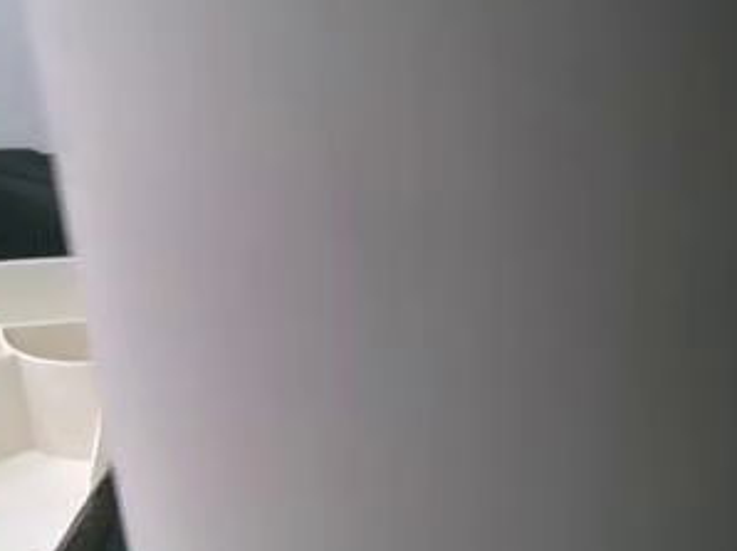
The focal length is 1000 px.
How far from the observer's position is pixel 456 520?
0.169 feet

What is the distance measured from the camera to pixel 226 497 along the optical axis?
5.8 centimetres

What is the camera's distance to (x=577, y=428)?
4.8cm

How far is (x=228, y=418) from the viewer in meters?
0.056

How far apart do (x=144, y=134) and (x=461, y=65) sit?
0.77 inches

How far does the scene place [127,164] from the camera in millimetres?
57

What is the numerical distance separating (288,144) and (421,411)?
0.015 meters

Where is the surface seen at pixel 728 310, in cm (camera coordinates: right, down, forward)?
(1.6, 0.2, 4.6)

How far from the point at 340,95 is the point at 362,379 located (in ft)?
0.047

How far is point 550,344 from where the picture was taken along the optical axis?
47 mm

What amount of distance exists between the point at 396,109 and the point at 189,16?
0.48 inches

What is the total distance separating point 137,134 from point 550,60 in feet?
0.079

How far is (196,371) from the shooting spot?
2.23 inches

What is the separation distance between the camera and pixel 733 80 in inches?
1.66

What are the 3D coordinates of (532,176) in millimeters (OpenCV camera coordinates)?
(7, -4, 45)

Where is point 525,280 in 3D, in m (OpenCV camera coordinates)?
(0.007, 0.000, 0.046)

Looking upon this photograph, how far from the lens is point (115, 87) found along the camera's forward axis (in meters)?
0.056
